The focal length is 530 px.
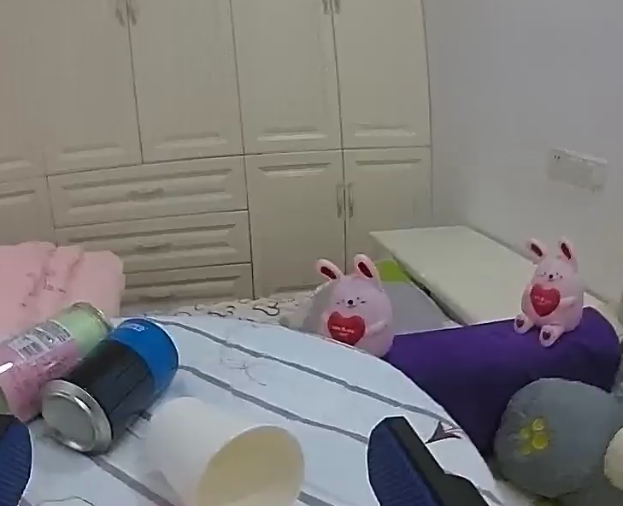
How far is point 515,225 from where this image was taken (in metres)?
1.622

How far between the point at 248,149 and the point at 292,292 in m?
0.616

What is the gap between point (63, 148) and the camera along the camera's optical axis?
188.2 centimetres

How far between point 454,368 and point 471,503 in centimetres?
71.4

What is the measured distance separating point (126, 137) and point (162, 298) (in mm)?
685

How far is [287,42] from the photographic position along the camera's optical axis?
1969mm

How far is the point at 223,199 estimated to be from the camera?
207.7cm

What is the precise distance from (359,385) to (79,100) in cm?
183.4

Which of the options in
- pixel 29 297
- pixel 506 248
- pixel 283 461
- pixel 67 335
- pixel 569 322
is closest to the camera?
pixel 283 461

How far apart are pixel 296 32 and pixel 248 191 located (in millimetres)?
673

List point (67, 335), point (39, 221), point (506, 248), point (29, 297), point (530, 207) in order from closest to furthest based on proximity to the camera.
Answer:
point (67, 335), point (29, 297), point (530, 207), point (506, 248), point (39, 221)

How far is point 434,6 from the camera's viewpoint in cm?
193.5

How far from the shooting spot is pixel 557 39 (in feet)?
4.137

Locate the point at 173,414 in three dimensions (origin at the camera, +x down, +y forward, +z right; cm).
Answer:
(9.8, 29.9, -8.1)

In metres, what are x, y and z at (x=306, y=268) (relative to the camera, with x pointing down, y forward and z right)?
(0.066, 2.227, -0.021)

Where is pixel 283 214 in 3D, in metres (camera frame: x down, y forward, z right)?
(-0.158, 2.148, -0.113)

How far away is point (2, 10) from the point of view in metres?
1.669

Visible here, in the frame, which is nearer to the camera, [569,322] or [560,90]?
[569,322]

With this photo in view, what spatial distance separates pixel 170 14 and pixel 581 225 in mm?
1596

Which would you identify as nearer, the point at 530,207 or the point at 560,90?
the point at 560,90

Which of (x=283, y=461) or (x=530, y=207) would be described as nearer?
(x=283, y=461)

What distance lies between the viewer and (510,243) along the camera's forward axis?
1.662 m

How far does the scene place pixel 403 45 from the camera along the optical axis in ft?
6.788
